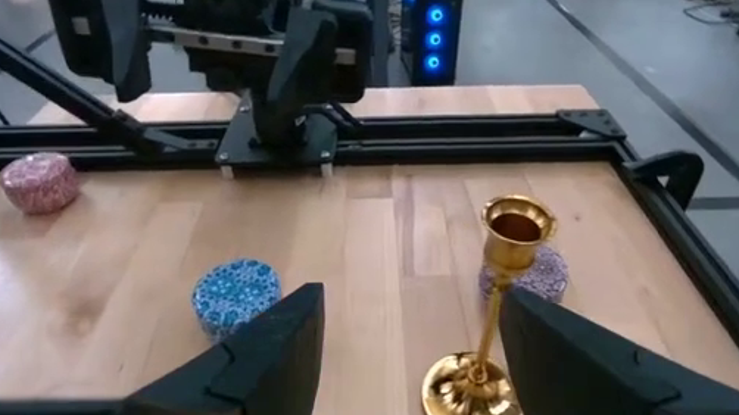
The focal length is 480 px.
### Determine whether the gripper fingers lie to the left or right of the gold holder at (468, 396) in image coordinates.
left

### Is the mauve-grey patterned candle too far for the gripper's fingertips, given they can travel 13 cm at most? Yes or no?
Yes

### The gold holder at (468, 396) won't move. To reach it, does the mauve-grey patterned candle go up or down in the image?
down

